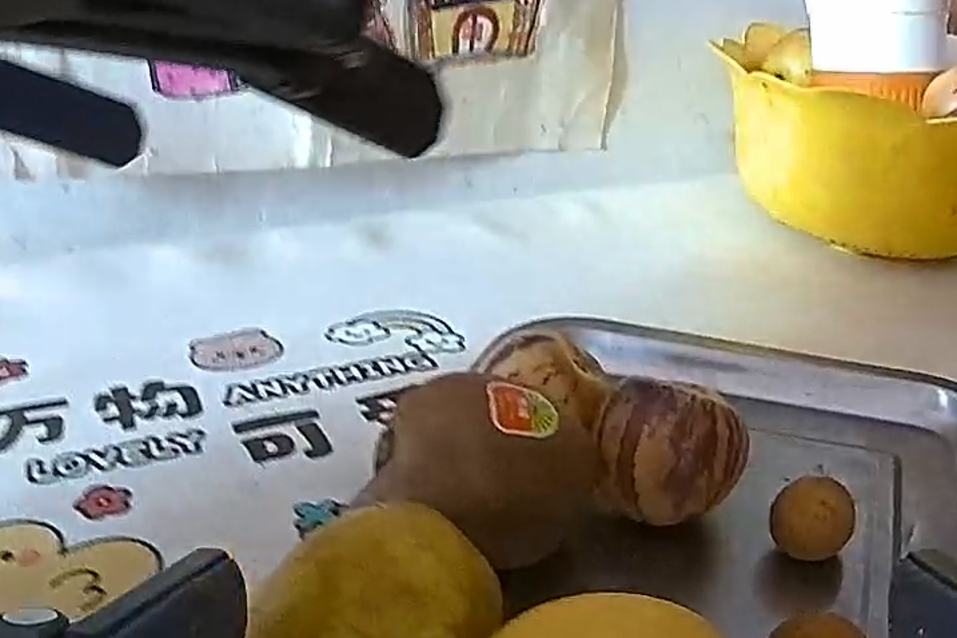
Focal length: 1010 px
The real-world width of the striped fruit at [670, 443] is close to 5 centimeters.
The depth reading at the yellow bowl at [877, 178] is 49 centimeters.
